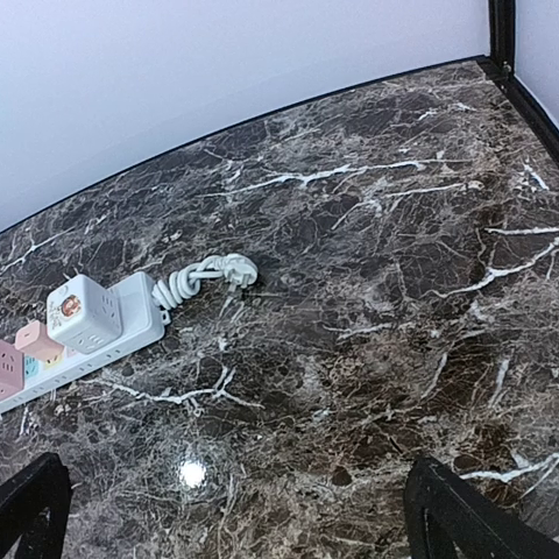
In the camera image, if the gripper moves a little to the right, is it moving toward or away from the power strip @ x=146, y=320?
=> away from
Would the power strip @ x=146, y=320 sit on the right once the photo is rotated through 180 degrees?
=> yes
